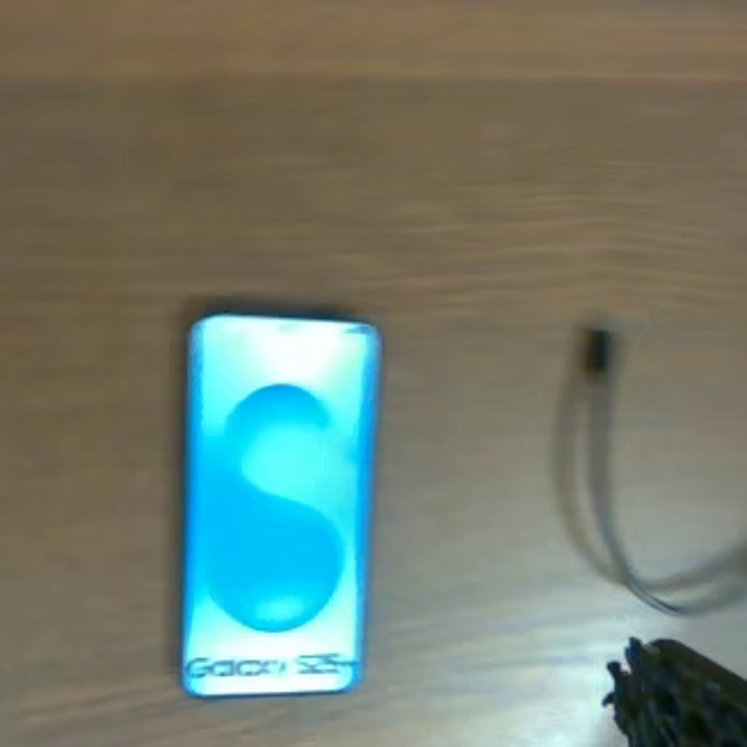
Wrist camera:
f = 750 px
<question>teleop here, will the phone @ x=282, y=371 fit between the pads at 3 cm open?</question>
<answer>no</answer>
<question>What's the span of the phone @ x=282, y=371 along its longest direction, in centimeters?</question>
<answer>15.6 cm</answer>
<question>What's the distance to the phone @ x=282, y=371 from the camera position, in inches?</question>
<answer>11.8 in</answer>
